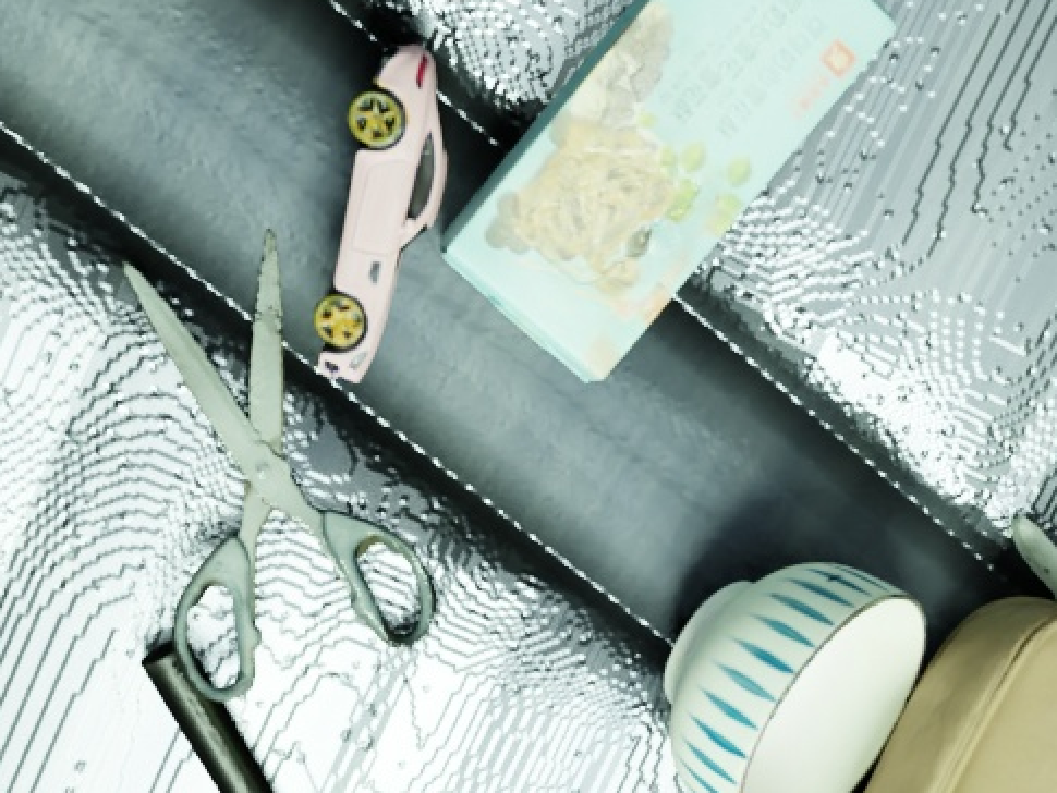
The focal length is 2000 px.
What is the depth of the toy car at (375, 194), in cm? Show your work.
Endpoints: (412, 45), (354, 385)
True span ~ 12.4 cm
Apparent span = sqrt((412 - 354)**2 + (385 - 45)**2) = 345 px
Distance from the camera = focal length * true span / apparent span = 2000 * 12.4 / 345 = 71.9 cm
